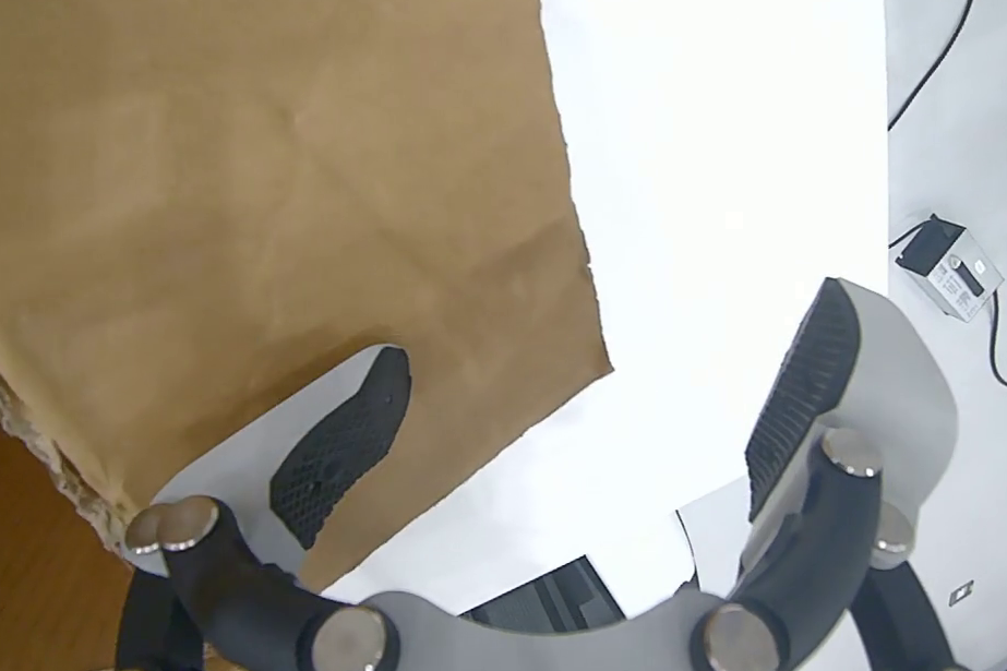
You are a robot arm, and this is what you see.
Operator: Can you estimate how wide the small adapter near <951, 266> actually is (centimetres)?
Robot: About 14.7 centimetres.
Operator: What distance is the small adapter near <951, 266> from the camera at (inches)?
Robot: About 40.4 inches.
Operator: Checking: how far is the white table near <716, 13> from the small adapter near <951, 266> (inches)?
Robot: About 41.5 inches.
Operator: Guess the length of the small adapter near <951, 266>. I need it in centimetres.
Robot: About 21.8 centimetres.
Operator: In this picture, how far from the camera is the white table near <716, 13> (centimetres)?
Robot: About 24.3 centimetres.
